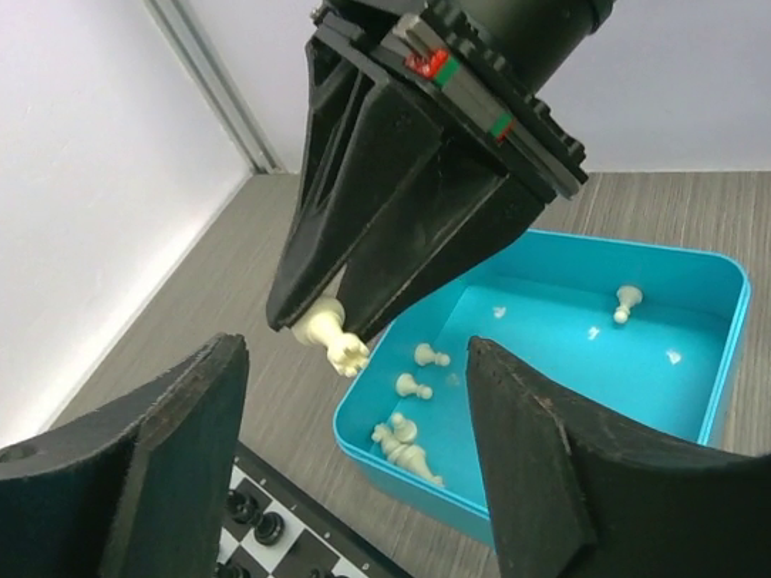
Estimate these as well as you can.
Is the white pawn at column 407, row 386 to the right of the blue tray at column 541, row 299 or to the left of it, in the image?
Left.
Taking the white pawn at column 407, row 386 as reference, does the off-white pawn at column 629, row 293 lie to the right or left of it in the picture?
Right.
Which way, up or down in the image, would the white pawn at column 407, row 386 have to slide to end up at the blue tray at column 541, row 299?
Up.
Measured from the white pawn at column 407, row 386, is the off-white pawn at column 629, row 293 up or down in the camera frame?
Up.
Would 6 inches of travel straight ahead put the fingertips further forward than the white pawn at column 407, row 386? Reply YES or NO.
YES.
